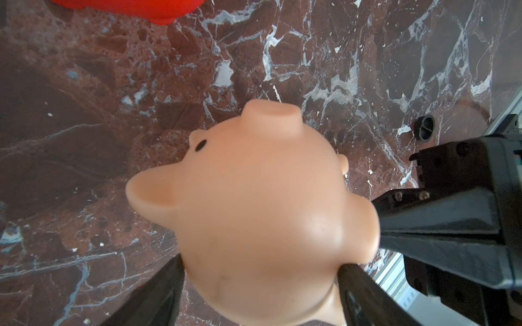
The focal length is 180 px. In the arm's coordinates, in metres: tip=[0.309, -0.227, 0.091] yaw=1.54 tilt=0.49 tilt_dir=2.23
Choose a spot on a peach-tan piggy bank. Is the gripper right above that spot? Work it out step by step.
Peach-tan piggy bank: at (260, 209)
Going straight down, the gripper lands at: (259, 265)
Offset right in the image ≈ -0.007 m
Offset up in the image ≈ 0.037 m
Image right, in the arm's axes = (cos(yaw), sin(yaw)) = (cos(1.54), sin(1.54)) = (0.031, 1.000)
Image up, in the arm's axes = (-sin(yaw), cos(yaw)) = (-1.000, 0.031)
Move = offset right × image right + offset up × image up = -0.007 × (0.031, 1.000) + 0.037 × (-1.000, 0.031) = (-0.037, -0.006) m
New position = tip + move = (0.309, -0.227) + (-0.037, -0.006) = (0.272, -0.233) m
Length of the move = √((-0.037)² + (-0.006)²) = 0.037 m
Lined up (within 0.02 m)? 0.037 ≥ 0.02, so no
